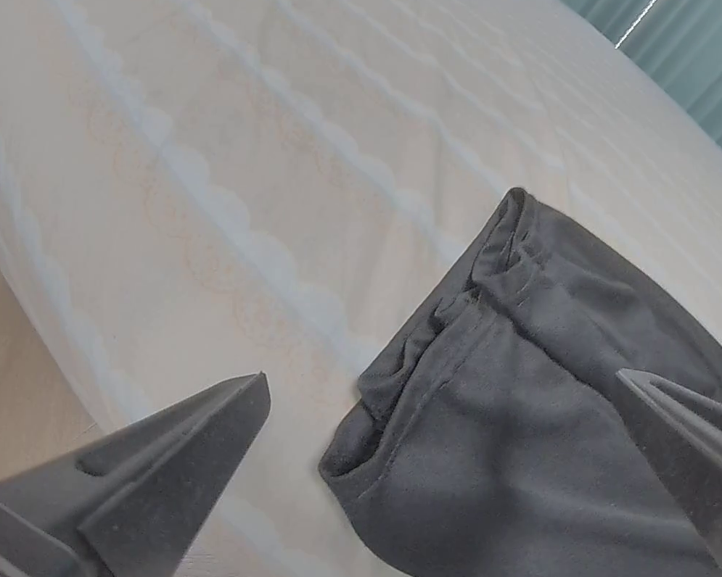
**Question:** Depth reading at the spot at pixel 224,106?
**Answer:** 17.8 centimetres

**Question:** What's nearer the camera in this picture, the spot at pixel 335,11 or the spot at pixel 257,306?
**Answer:** the spot at pixel 257,306

**Question:** How far do you reckon the spot at pixel 256,364 is from the spot at pixel 335,11?
**Answer:** 29.0 centimetres

**Question:** i need the depth for the spot at pixel 364,383
**Answer:** 14.3 centimetres

